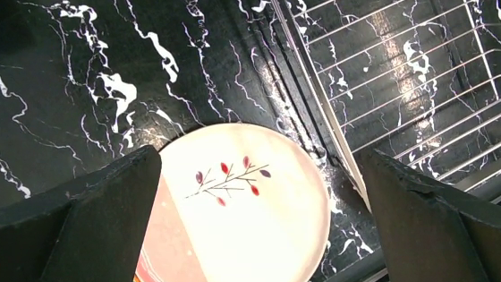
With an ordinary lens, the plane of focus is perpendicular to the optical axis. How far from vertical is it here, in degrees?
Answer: 77°
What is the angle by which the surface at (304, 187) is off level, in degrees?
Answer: 4°
